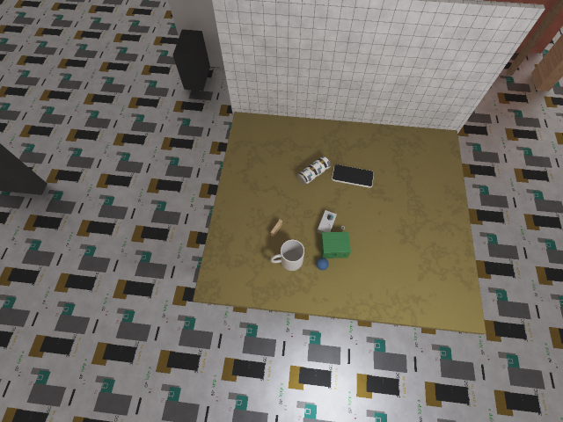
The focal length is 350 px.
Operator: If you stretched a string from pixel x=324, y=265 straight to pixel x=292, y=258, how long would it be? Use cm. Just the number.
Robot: 11.6
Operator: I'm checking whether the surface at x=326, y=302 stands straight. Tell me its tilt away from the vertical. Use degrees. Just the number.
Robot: 90
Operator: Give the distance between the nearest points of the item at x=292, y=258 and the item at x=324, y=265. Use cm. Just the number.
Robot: 4.6
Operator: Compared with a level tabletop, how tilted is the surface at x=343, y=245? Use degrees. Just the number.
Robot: 0
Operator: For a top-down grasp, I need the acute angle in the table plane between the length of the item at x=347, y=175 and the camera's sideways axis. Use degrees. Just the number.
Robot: 13
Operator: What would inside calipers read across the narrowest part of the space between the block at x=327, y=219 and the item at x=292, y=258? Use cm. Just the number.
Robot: 10.2
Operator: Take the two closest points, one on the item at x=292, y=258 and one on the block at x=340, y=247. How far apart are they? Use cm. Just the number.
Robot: 6.7
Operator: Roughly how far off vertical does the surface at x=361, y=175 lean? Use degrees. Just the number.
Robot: 90
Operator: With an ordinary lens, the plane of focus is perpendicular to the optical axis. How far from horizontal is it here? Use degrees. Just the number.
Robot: 26
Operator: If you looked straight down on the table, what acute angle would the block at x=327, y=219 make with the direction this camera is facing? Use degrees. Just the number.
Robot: 22
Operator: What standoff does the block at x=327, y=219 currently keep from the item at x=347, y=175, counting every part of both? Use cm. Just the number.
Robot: 14.7
